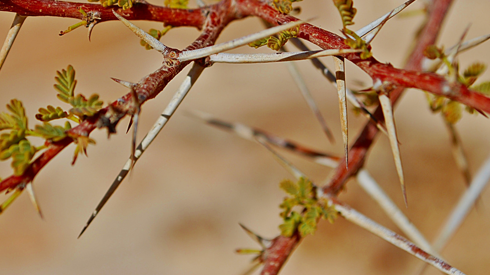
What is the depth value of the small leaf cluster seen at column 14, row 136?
About 13.1 cm.
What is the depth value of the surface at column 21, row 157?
About 12.9 cm.
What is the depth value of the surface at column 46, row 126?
About 13.0 cm.
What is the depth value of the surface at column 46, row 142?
About 13.3 cm.
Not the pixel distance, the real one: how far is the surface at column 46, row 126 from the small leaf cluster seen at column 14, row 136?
It's about 0.7 cm.
